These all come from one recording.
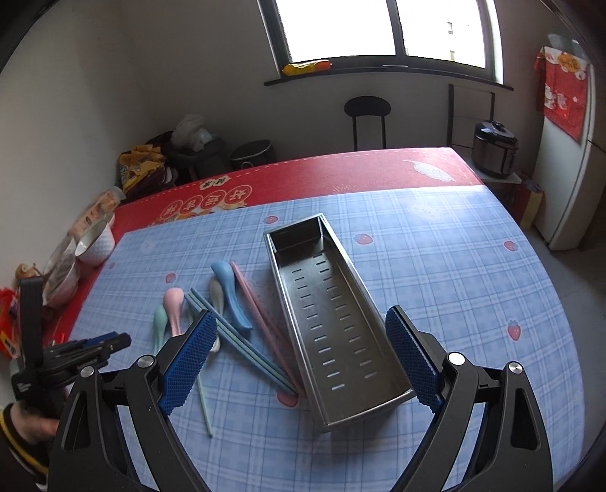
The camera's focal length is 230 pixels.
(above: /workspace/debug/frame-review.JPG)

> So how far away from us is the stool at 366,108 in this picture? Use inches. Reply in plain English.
In this image, the depth of the stool at 366,108 is roughly 39.4 inches.
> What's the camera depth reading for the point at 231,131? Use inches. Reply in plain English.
From where the picture was taken, the point at 231,131 is about 47.5 inches away.
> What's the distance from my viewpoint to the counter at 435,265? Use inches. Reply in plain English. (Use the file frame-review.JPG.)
Relative to the camera, the counter at 435,265 sits at a depth of 11.6 inches.
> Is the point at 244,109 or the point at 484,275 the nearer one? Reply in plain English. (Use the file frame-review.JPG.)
Between the point at 244,109 and the point at 484,275, the lens is nearest to the point at 484,275.
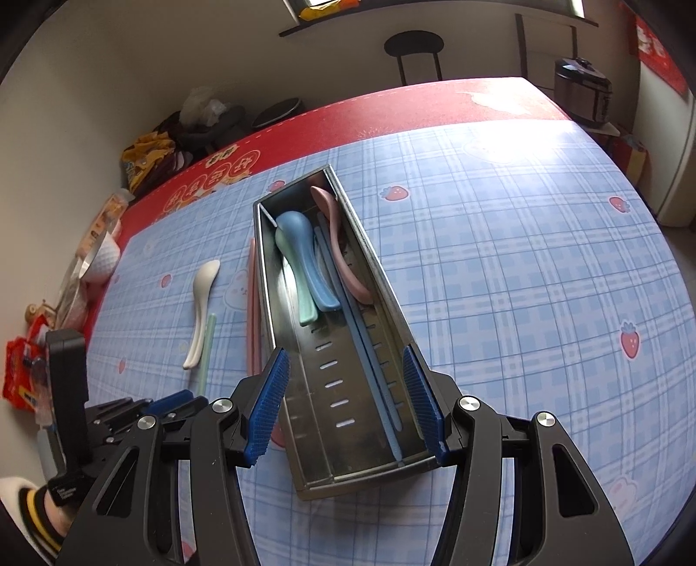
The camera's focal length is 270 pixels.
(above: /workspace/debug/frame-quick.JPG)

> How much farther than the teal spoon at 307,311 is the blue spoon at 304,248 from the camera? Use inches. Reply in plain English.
The camera's distance to the blue spoon at 304,248 is greater than its distance to the teal spoon at 307,311 by 1.4 inches.
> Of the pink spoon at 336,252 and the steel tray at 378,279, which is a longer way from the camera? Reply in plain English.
Between the pink spoon at 336,252 and the steel tray at 378,279, the one lying at greater depth is the pink spoon.
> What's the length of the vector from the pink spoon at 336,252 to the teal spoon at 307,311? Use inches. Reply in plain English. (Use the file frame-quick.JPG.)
The straight-line distance between the pink spoon at 336,252 and the teal spoon at 307,311 is 2.2 inches.
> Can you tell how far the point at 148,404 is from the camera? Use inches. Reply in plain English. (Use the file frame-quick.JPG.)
Measured from the camera, the point at 148,404 is 7.2 inches away.
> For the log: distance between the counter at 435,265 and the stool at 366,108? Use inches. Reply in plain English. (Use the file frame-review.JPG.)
In the real scene, the counter at 435,265 and the stool at 366,108 are separated by 41.1 inches, point to point.
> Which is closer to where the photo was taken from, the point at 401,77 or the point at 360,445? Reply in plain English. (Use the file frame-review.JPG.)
Between the point at 360,445 and the point at 401,77, the nearer to the camera turns out to be the point at 360,445.
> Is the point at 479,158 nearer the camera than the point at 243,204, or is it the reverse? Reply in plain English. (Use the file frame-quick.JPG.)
In the depth comparison of the point at 479,158 and the point at 243,204, the closer one is the point at 479,158.
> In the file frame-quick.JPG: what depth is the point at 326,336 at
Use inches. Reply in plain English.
The point at 326,336 has a depth from the camera of 8.5 inches.
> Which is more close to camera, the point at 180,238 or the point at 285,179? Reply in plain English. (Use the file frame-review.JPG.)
Of the point at 285,179 and the point at 180,238, the one nearer the lens is the point at 180,238.
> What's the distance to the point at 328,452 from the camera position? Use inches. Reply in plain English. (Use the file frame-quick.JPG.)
Measured from the camera, the point at 328,452 is 6.6 inches away.
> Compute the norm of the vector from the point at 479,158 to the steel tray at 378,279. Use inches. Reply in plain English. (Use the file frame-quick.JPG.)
From the point at 479,158 to the steel tray at 378,279 it is 8.3 inches.
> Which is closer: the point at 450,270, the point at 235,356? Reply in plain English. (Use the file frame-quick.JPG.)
Between the point at 450,270 and the point at 235,356, the one closer to the camera is the point at 450,270.
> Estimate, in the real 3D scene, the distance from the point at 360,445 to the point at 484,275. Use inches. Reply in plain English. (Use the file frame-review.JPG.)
Straight-line distance, the point at 360,445 to the point at 484,275: 10.9 inches.
